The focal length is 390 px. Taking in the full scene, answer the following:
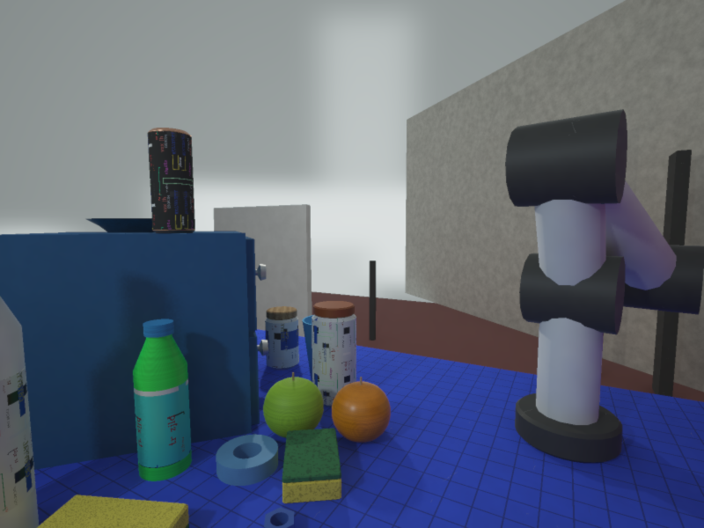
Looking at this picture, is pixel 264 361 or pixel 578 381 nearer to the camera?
pixel 578 381

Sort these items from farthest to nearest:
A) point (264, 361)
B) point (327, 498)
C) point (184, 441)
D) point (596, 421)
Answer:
point (264, 361), point (596, 421), point (184, 441), point (327, 498)

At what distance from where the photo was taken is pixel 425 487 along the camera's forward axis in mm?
405

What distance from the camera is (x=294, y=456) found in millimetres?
412

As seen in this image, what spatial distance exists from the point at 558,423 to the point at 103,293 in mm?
557

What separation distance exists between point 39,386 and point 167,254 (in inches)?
7.81

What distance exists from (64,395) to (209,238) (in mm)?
238

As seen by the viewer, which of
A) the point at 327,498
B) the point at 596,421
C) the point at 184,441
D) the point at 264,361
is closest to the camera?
the point at 327,498

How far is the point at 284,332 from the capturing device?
0.727 metres

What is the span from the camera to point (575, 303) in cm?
44.1

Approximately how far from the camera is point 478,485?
0.407m

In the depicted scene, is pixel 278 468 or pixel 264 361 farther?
pixel 264 361

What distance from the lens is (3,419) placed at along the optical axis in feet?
1.024

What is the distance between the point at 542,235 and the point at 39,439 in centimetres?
61.6

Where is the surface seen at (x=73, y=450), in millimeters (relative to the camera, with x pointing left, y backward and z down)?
(322, -447, 215)

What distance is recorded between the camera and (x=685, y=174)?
2040 mm

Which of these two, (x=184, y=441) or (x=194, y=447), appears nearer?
(x=184, y=441)

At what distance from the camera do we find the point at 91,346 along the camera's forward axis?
0.444 metres

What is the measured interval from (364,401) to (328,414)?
4.59 inches

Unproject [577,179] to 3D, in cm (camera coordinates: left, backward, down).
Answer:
(-22.1, -37.7, -8.3)

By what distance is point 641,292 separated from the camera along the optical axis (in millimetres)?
518

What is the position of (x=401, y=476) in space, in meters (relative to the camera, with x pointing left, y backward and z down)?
(-0.054, -0.422, 0.232)

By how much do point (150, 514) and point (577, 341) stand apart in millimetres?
473
